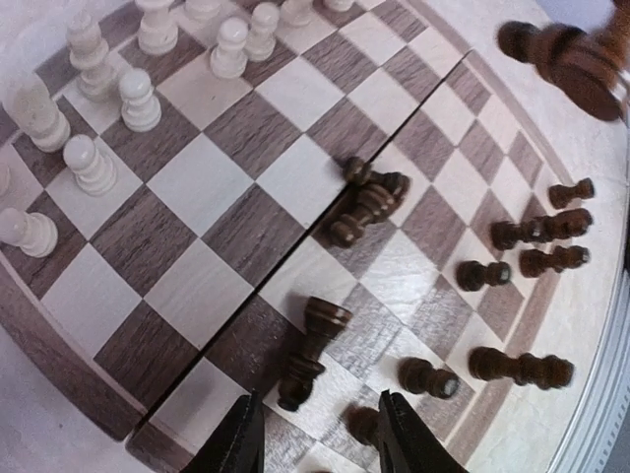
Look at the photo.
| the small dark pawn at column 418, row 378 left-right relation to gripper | right |
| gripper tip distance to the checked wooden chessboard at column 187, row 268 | 67 mm |
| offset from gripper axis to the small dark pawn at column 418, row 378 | right 41 mm and down 23 mm |
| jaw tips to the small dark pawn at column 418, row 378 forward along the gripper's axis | 30 mm |
